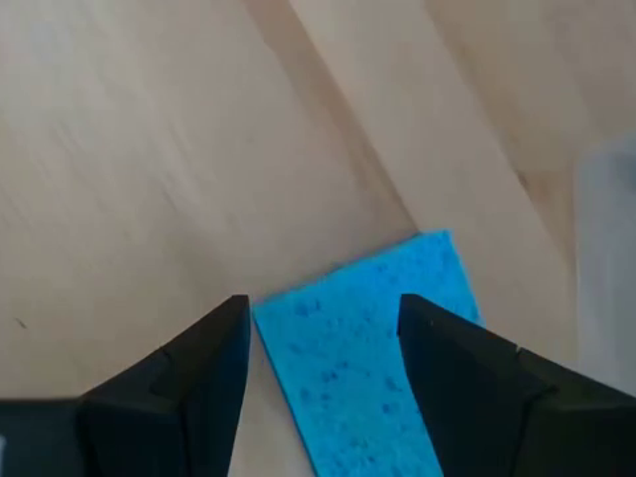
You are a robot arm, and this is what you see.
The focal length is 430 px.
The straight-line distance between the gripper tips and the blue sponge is 1 centimeter.
